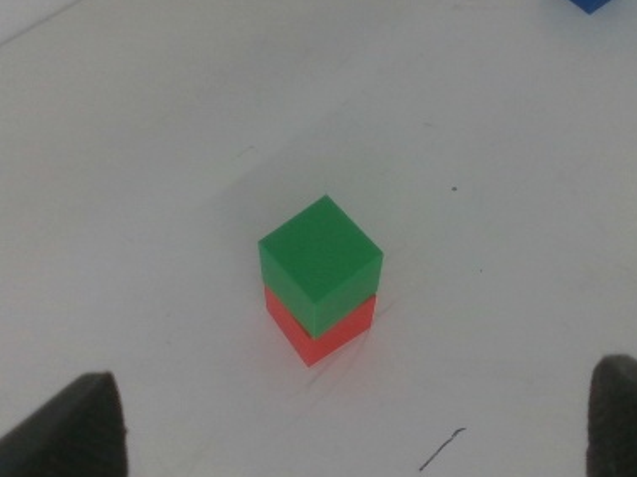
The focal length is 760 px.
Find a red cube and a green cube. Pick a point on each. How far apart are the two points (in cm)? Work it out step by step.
Red cube: at (339, 334), depth ≈ 47.5 cm
Green cube: at (322, 255), depth ≈ 41.6 cm
Difference in the image plane ≈ 5.2 cm
Depth difference = 47.5 - 41.6 = 5.9 cm
Distance = √(difference in the image plane² + depth difference²) = √(5.2² + 5.9²) = 7.9 cm
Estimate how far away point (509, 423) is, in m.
0.479
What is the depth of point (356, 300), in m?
0.445
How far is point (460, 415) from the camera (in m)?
0.482
